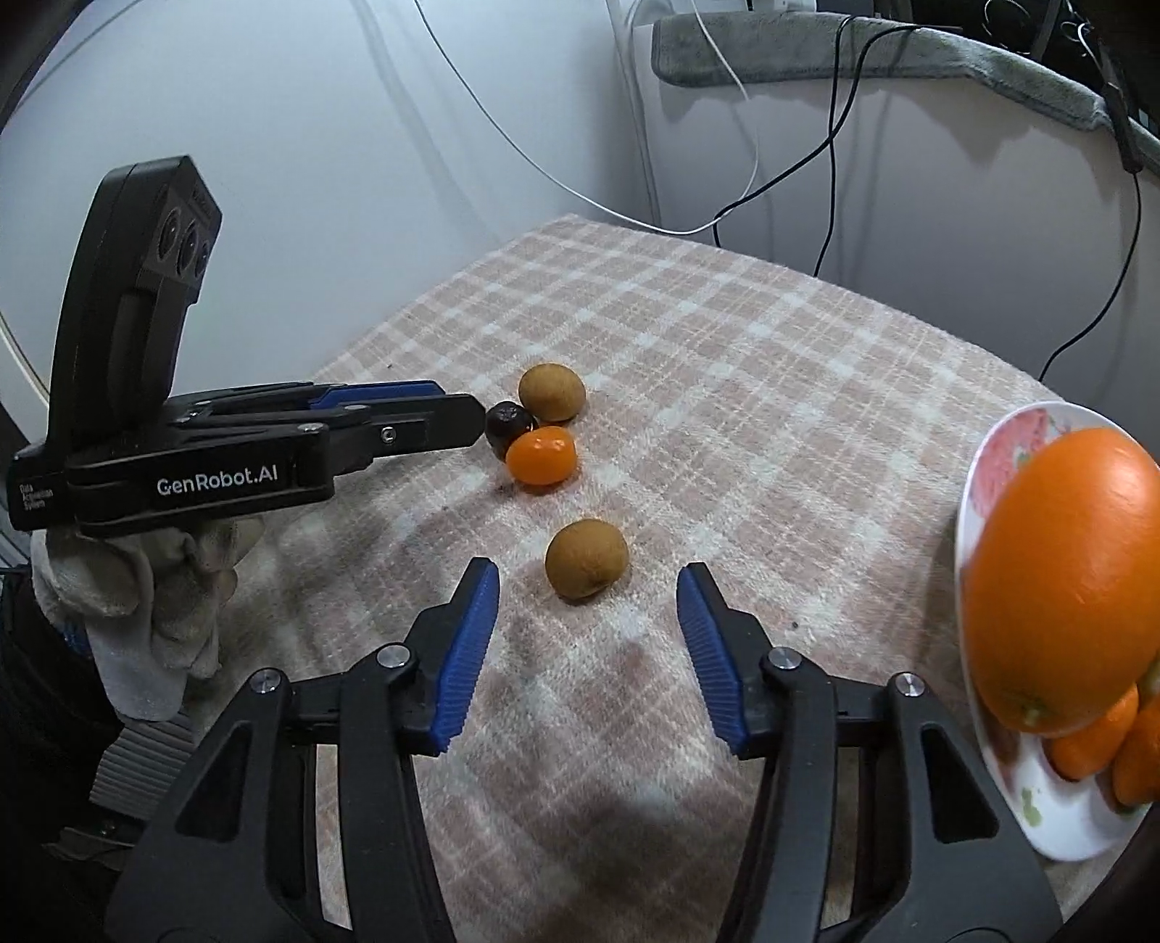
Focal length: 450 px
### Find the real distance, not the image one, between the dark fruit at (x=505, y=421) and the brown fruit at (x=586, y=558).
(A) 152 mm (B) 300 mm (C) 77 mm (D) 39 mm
C

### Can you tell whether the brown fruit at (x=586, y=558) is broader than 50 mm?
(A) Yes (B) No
B

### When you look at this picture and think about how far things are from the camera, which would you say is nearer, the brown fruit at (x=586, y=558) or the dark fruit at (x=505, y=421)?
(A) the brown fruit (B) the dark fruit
A

